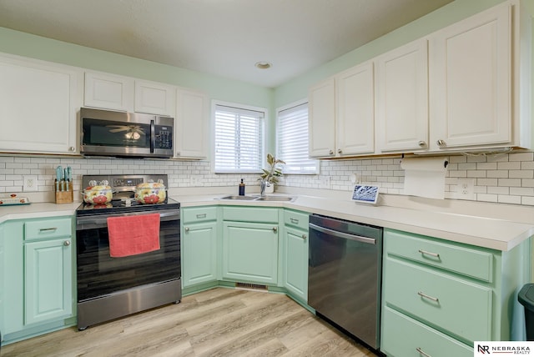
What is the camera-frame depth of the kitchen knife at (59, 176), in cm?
219.9
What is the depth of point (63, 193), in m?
2.205
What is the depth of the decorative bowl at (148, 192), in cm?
226.8
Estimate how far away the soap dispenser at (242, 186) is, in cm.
312.5
